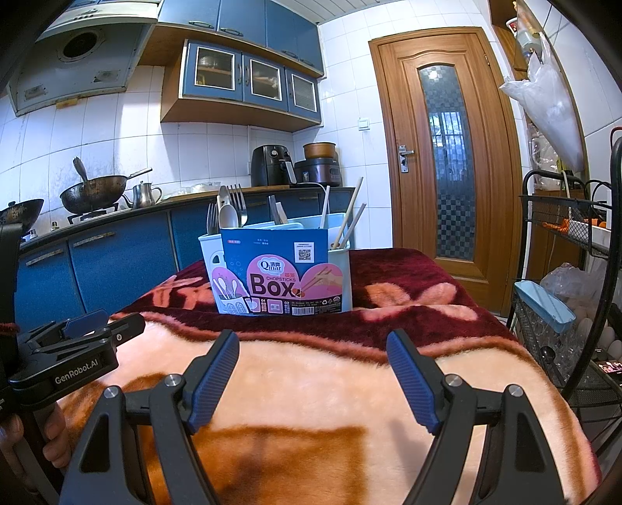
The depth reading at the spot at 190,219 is 75.5 cm.
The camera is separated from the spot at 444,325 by 22.2 cm.
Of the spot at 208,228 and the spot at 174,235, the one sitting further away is the spot at 174,235.
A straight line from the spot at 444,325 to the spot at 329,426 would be 16.5 cm long.
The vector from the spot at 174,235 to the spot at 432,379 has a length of 83.8 cm.
